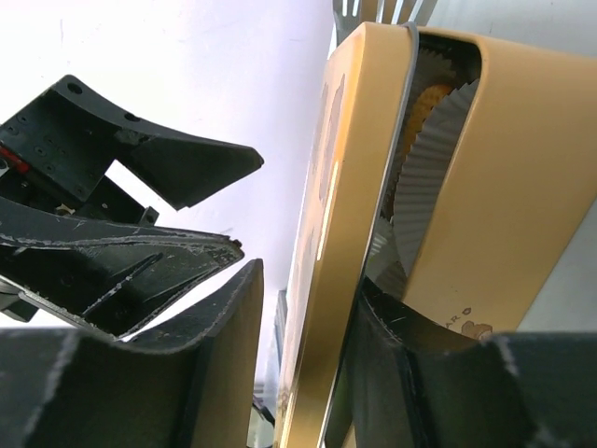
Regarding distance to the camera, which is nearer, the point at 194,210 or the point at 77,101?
the point at 77,101

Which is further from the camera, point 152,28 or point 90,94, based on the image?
point 152,28

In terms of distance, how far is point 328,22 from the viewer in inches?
18.93

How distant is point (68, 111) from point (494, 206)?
0.756 ft

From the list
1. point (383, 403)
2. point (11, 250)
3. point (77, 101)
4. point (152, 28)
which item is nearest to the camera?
point (383, 403)

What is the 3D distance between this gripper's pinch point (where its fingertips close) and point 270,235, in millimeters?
487

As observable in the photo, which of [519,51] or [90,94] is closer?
[519,51]

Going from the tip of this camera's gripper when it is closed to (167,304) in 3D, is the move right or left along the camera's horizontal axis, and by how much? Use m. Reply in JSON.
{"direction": "left", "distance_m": 0.069}

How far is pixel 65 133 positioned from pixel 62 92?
2.3 cm

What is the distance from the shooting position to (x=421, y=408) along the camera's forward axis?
56 mm

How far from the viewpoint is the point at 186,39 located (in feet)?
1.540

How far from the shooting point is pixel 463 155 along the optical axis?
3.98 inches

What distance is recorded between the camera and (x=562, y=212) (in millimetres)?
107

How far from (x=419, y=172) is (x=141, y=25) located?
0.456 meters

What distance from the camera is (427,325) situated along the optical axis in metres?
0.082

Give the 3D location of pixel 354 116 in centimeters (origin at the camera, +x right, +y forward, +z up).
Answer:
(1.3, 9.0, 2.7)

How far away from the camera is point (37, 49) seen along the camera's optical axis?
1.485ft

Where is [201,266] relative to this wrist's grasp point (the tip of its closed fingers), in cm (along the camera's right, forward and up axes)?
(-4.9, 3.0, -0.3)

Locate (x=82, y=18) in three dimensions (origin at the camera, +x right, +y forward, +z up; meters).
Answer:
(-0.271, 0.443, 0.256)

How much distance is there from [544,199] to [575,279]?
2.5 cm

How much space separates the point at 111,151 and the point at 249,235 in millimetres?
404

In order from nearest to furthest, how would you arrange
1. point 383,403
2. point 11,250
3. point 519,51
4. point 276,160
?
point 383,403, point 519,51, point 11,250, point 276,160

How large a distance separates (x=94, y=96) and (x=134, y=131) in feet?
0.107

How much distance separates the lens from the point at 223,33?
18.55 inches

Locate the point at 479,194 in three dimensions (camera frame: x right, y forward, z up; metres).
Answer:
(0.052, 0.106, 0.009)

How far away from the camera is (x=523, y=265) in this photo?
0.379ft

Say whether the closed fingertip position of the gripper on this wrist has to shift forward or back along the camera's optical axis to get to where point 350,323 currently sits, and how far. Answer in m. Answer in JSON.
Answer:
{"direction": "back", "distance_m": 0.042}
